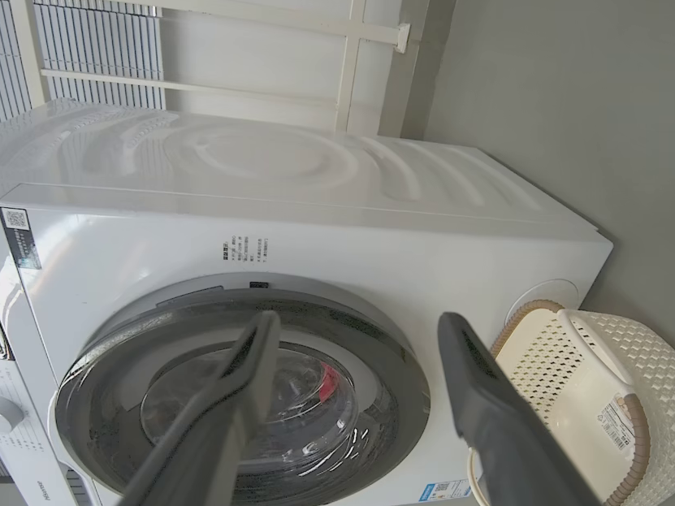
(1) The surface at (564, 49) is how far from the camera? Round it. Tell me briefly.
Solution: Around 27 inches.
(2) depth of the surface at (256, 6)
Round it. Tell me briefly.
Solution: 46 inches.
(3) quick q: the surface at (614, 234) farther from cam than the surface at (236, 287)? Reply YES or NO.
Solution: YES
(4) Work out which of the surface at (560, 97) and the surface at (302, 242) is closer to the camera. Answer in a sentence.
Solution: The surface at (302, 242) is nearer.
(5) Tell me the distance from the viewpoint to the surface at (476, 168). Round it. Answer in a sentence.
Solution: That's 29 inches.
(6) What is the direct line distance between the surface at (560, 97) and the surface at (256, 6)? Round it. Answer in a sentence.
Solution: The distance is about 34 inches.
